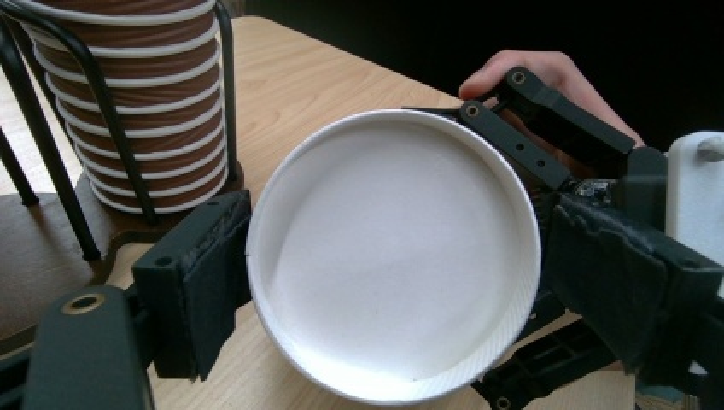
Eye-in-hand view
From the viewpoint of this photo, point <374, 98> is 17.6 in away.
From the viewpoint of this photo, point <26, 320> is 6.9 in away.
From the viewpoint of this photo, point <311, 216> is 3.6 in away.
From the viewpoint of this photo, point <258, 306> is 3.3 in away.
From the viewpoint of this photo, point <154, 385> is 6.8 in away.
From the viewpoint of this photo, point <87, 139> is 7.7 in away.
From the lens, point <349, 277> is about 3.5 in away.
